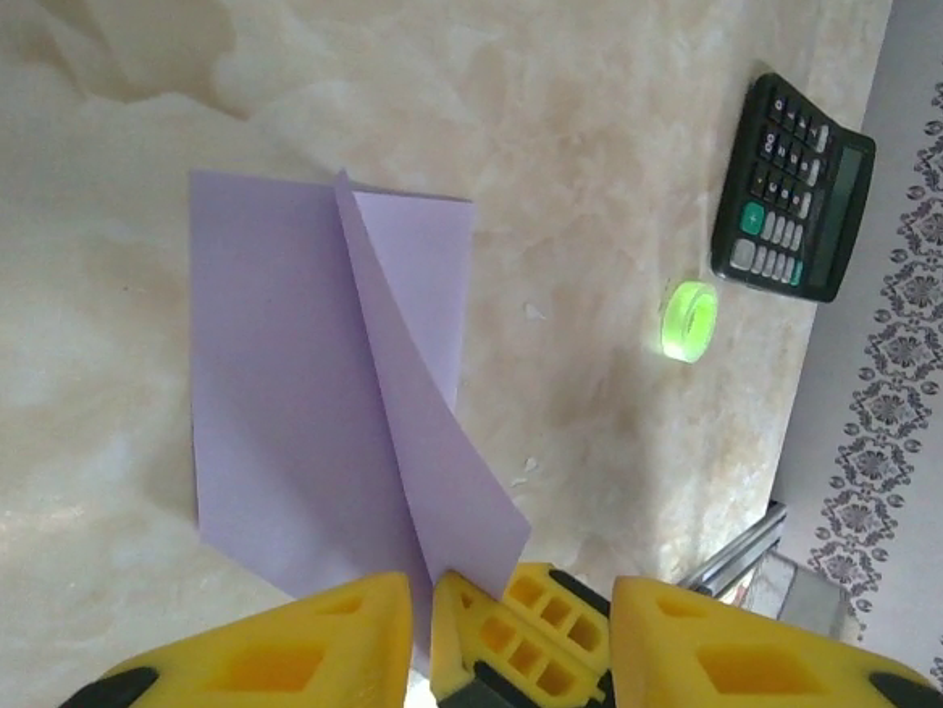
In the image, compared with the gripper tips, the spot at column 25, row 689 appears lower.
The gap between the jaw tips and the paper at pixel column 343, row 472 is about 126 millimetres.
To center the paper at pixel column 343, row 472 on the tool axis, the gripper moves 55 millimetres left and 48 millimetres down.
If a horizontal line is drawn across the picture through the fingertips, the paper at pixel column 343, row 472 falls above it.
